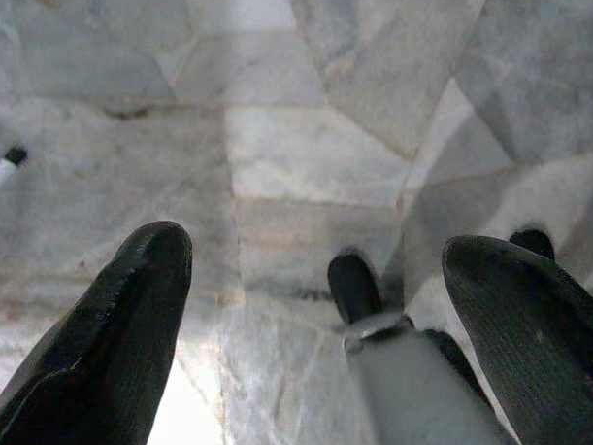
Depth estimate for the spot at [404, 175], please.
62.3 cm.

Depth estimate for the spot at [92, 28], please.
66.4 cm.

Depth estimate for the spot at [141, 81], please.
65.8 cm.

Depth estimate for the spot at [272, 370], please.
63.8 cm.

Depth estimate for the spot at [393, 122], please.
62.0 cm.

Depth estimate for the spot at [151, 145], please.
65.9 cm.

the camera and the spot at [429, 433] less than 26 cm apart?
Yes.

Distance of the spot at [141, 81] relative to the spot at [151, 145]?
11.0 cm.

